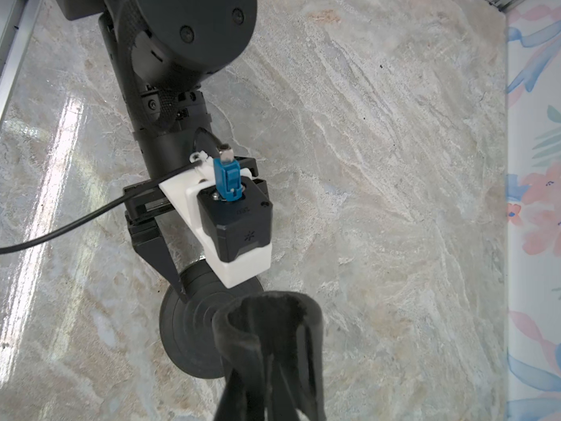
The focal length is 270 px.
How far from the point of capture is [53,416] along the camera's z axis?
0.704ft

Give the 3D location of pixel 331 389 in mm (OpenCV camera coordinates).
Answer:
(62, 205, 330)

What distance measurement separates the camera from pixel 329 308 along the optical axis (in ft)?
1.12

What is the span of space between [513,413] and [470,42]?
0.60m

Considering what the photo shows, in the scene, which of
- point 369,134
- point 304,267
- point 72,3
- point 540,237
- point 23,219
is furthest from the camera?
point 540,237

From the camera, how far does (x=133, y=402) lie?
0.24 metres

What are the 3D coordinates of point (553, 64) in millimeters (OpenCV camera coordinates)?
(491, -243, 536)

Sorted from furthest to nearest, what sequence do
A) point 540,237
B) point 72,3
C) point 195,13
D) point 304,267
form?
1. point 540,237
2. point 304,267
3. point 72,3
4. point 195,13

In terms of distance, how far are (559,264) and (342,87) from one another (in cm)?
43.8

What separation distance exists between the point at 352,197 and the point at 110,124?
11.82 inches

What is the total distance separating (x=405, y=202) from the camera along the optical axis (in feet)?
1.38

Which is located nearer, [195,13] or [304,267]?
[195,13]

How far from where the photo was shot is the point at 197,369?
0.867 ft

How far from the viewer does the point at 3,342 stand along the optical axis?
20.7 cm

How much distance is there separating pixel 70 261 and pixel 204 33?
0.23 m

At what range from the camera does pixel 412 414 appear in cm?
37.7

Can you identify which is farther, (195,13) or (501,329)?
(501,329)

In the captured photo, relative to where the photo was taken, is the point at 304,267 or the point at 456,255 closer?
the point at 304,267

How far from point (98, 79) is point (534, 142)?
699 millimetres

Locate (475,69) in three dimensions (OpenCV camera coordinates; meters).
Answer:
(0.357, -0.241, 0.535)

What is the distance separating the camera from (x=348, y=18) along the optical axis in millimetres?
418

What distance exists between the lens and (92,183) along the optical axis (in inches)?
9.87

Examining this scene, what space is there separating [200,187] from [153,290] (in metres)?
0.16
